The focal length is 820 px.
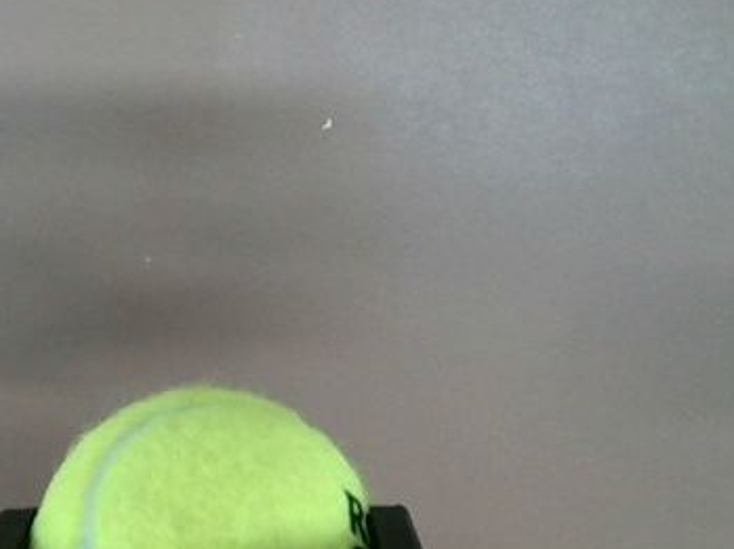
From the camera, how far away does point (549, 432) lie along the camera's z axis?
1.345ft

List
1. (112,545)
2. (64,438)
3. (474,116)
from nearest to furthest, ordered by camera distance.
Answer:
(112,545) < (474,116) < (64,438)

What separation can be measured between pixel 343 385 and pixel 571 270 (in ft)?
0.393

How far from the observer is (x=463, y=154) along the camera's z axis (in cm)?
38.0

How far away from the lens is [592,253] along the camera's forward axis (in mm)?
392

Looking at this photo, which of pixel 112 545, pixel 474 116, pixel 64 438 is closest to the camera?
pixel 112 545

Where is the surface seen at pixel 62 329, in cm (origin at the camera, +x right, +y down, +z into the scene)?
(-15.2, 2.7, 39.0)

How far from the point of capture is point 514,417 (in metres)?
0.408

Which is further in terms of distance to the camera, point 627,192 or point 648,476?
point 648,476

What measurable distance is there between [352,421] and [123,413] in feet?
0.865

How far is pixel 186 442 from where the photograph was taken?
14.0 cm

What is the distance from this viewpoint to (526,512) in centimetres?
41.9

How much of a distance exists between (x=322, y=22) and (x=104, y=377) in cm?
20.2

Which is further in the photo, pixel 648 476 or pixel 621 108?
pixel 648 476

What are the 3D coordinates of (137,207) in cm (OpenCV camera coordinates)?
(-11.0, -3.2, 37.9)

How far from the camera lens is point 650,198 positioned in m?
0.387

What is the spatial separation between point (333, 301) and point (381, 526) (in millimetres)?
249

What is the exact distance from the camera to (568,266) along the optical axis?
0.393m

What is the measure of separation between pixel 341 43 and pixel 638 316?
0.614 feet

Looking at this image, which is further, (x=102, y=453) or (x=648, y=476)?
(x=648, y=476)

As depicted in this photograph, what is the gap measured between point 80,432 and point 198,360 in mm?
73

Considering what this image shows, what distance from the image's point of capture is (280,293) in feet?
1.282

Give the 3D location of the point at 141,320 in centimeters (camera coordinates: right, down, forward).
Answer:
(-11.1, 2.3, 39.1)
